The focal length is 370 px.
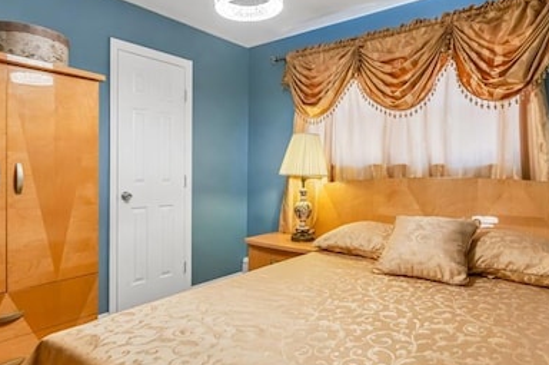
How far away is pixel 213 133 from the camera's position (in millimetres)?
3649

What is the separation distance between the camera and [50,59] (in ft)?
7.03

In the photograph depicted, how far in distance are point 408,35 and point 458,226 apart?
1.50 metres

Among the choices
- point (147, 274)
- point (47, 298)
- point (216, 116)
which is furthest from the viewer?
point (216, 116)

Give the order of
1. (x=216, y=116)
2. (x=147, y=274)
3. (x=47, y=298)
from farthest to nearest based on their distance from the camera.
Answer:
(x=216, y=116) > (x=147, y=274) > (x=47, y=298)

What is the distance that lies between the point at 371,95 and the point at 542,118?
1.16m

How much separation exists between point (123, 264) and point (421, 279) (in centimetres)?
221

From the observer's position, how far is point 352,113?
10.1 feet

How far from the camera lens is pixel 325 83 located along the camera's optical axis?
3.15 metres

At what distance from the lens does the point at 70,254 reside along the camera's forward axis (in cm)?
224

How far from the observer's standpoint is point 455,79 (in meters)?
2.54

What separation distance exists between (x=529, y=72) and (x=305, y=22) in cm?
187

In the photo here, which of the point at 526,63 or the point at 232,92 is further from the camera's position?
the point at 232,92

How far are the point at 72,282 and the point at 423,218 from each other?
2119 mm

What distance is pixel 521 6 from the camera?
86.8 inches

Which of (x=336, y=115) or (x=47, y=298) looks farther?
(x=336, y=115)

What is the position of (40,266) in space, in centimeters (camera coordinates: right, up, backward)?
(-131, -47, -211)

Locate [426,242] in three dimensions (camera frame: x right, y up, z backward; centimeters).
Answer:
(81, -32, -195)

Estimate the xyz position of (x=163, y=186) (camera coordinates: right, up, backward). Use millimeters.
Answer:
(-959, -33, -3227)

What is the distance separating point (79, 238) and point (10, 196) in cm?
44

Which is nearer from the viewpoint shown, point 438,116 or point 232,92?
point 438,116

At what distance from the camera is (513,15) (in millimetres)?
2229

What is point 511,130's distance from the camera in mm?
2320
